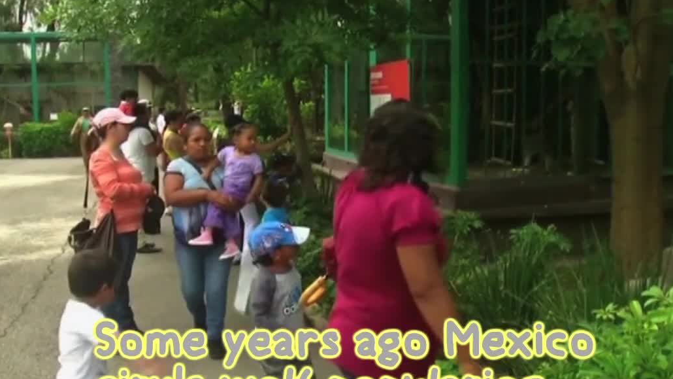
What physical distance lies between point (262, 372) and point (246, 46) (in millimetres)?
3775

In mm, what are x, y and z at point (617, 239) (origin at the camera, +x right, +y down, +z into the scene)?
(2006, 355, 6530)

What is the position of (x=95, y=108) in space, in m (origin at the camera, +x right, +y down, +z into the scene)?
(-8.87, -2.96, 33.80)

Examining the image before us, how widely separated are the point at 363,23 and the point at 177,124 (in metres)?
3.80

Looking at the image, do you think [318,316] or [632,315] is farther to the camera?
[318,316]

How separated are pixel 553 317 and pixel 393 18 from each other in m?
4.40

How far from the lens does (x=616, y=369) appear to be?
3151 mm

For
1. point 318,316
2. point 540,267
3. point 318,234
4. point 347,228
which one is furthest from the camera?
point 318,234

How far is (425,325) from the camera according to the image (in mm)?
2932

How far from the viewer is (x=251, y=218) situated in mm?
7548

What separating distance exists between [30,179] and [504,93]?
14807 mm

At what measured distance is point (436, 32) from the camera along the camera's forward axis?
9613mm

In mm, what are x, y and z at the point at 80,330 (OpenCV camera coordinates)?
(-1014, 555, 3626)

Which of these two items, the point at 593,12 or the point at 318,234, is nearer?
the point at 593,12

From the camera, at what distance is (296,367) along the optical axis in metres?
4.65

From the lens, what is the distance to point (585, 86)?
1004 centimetres

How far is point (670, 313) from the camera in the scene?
3.30 metres

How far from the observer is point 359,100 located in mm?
12228

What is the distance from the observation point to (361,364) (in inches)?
117

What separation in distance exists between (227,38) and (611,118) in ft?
12.2

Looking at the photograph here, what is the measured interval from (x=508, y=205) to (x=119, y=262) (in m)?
4.61

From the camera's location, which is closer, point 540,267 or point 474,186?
point 540,267

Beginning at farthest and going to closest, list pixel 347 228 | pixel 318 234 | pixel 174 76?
pixel 174 76, pixel 318 234, pixel 347 228
